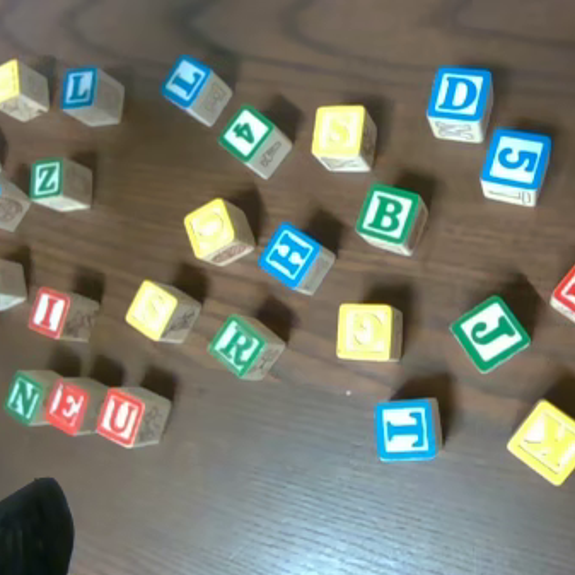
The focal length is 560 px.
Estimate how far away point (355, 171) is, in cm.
34.7
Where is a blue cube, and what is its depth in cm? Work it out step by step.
Location: (516, 162)
Edges: (485, 160), (544, 172)
Apparent span = √((544 − 485)² + (172 − 160)²) = 60 px
Actual span ≈ 3.0 cm
Depth = focal length × actual span / apparent span = 560 × 3.0 / 60 = 28.0 cm
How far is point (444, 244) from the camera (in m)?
0.326
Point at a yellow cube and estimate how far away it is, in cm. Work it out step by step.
Location: (550, 444)
Edges: (532, 467), (569, 417)
Apparent span = √((569 − 532)² + (467 − 417)²) = 62 px
Actual span ≈ 3.0 cm
Depth = focal length × actual span / apparent span = 560 × 3.0 / 62 = 27.1 cm
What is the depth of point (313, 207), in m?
0.357
